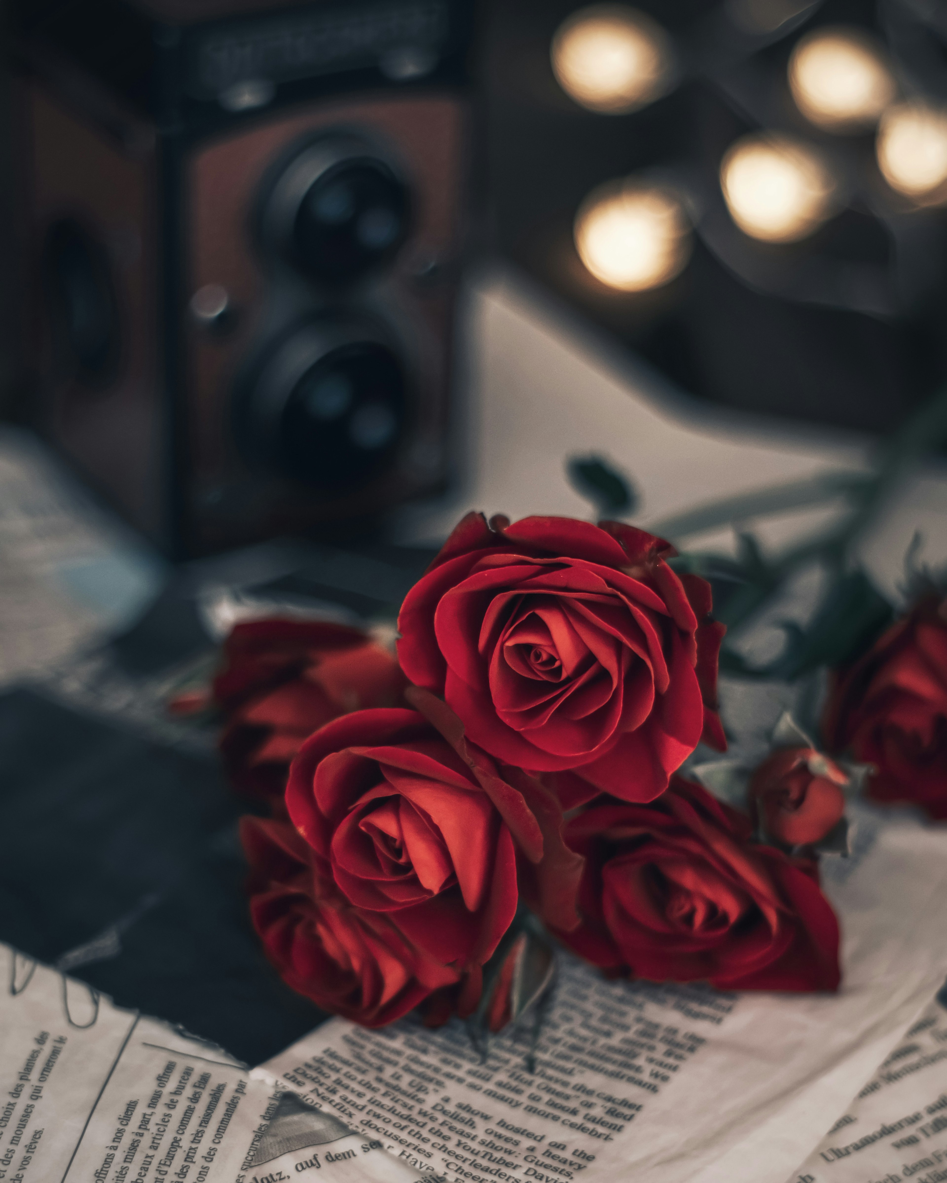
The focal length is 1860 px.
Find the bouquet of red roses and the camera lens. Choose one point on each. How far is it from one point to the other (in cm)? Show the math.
Bouquet of red roses: pixel (546, 780), depth ≈ 35.7 cm
Camera lens: pixel (327, 406), depth ≈ 52.2 cm
Offset across the image ≈ 10.4 cm
Depth offset = 52.2 − 35.7 = 16.5 cm
Distance = √(offset across the image² + depth offset²) = √(10.4² + 16.5²) = 19.5 cm
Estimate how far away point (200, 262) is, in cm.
48.5
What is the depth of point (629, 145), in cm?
67.1
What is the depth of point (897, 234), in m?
0.623
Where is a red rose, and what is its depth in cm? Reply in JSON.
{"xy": [568, 651], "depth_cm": 34.0}
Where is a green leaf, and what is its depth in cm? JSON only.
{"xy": [837, 628], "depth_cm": 41.1}
